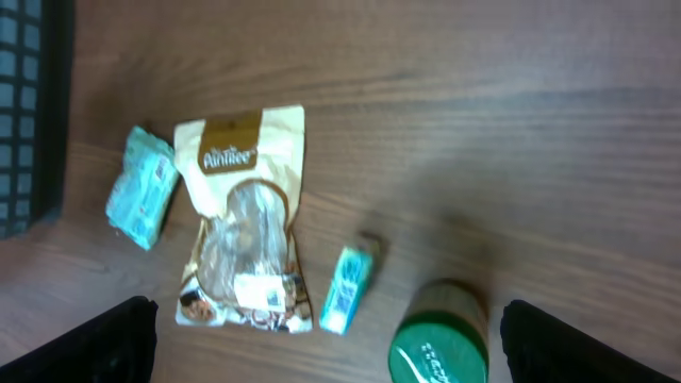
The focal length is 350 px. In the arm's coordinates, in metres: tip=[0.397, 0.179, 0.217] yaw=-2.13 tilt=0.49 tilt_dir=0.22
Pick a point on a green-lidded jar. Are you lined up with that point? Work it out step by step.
Green-lidded jar: pixel (438, 354)
Going straight down, the gripper lands at: (428, 209)
Error right in the picture: about 0.019 m
Error up in the picture: about -0.081 m
Picture right, in the arm's axes = (cos(yaw), sin(yaw)) = (cos(-2.13), sin(-2.13)) = (-0.531, -0.848)
Picture up, in the arm's axes = (-sin(yaw), cos(yaw)) = (0.848, -0.531)
Move = error right * picture right + error up * picture up = 0.019 * (-0.531, -0.848) + (-0.081) * (0.848, -0.531) = (-0.079, 0.027) m
New position = tip + move = (0.397, 0.179) + (-0.079, 0.027) = (0.318, 0.206) m
Distance to move = sqrt((-0.079)^2 + 0.027^2) = 0.083 m
Lined up (within 0.02 m)? 0.083 >= 0.02, so no
